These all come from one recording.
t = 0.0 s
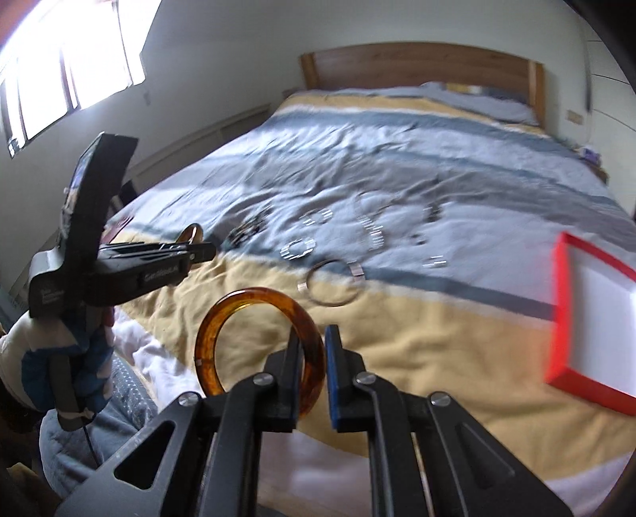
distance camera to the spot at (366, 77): 1.340 m
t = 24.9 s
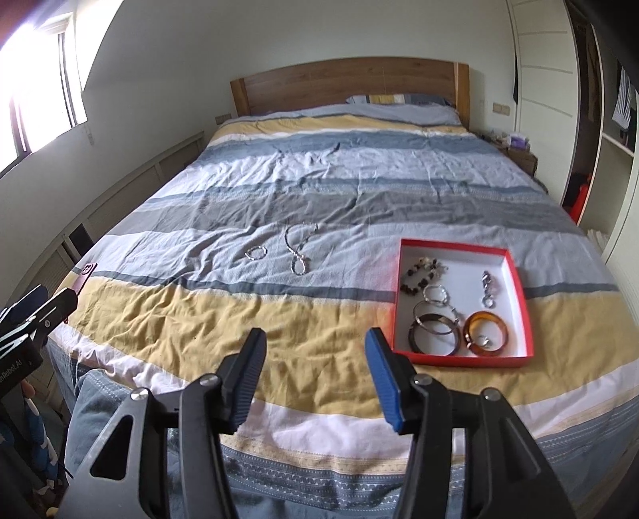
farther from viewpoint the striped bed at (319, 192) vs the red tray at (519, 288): the striped bed
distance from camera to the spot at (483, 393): 0.063 m
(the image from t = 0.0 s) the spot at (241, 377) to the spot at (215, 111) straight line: 1.899 m
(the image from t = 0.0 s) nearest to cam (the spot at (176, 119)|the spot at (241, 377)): the spot at (241, 377)
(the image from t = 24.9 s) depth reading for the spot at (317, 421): 0.246 m
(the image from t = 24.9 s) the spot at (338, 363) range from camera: 0.293 m
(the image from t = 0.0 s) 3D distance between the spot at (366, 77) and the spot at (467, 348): 1.871 m
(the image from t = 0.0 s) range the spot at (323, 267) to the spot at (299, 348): 0.194 m
